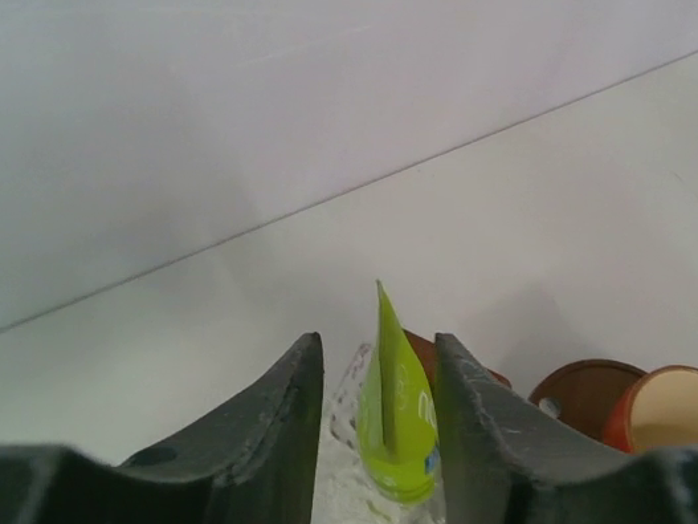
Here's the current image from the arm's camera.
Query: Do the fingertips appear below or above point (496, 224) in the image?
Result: Below
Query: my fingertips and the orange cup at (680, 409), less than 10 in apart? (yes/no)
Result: Yes
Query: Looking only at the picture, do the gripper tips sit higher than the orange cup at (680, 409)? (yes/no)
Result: Yes
